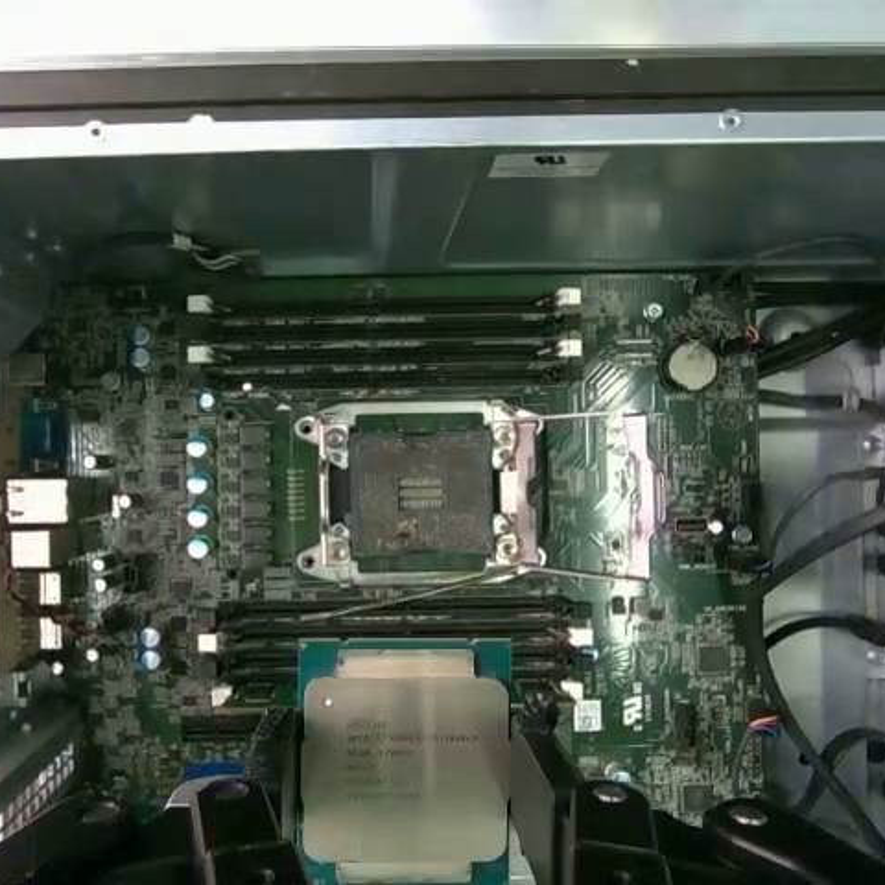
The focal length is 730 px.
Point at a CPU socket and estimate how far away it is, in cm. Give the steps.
Position in the image: (423, 480)
Edge pixels: (319, 494), (527, 490)
Span in the image = sqrt((527 - 319)**2 + (494 - 490)**2) = 208 px
Real span ~ 8.5 cm
Distance from the camera = focal length * real span / span in the image = 730 * 8.5 / 208 = 29.8 cm
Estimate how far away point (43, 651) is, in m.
0.296
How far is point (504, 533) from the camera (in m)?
0.302
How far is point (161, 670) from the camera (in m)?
0.306
